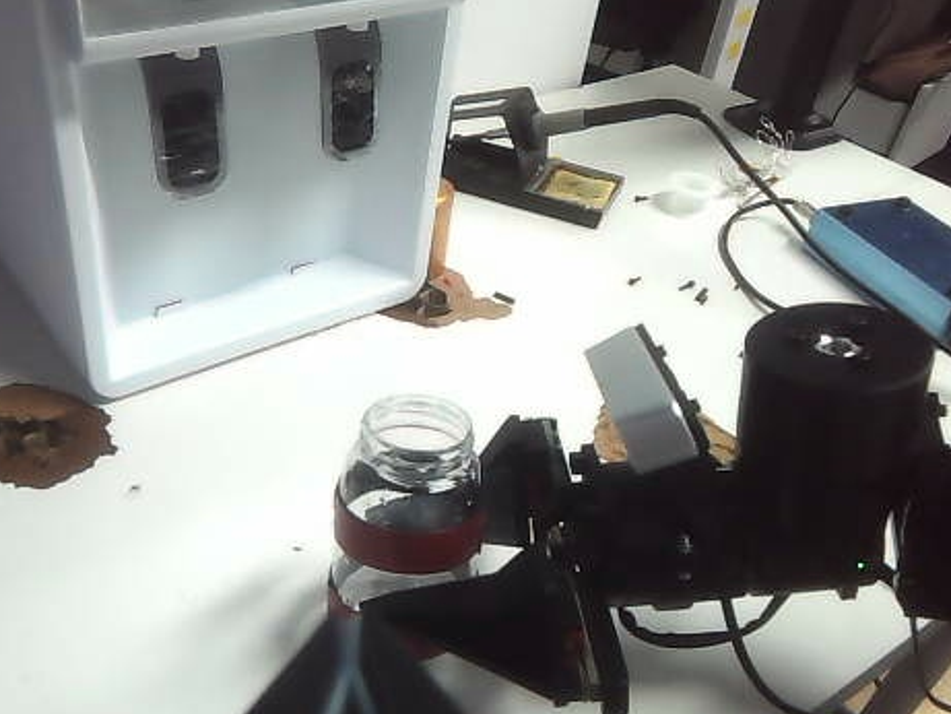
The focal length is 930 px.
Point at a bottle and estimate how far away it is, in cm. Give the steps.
Position in the image: (409, 521)
Opposite edges: (407, 397), (407, 589)
Span in the image = 589 - 397 = 192 px
Physical span: about 8.0 cm
Depth = focal length * physical span / span in the image = 930 * 8.0 / 192 = 38.8 cm
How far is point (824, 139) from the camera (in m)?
0.92
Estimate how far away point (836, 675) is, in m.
0.46
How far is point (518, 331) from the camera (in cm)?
66.0
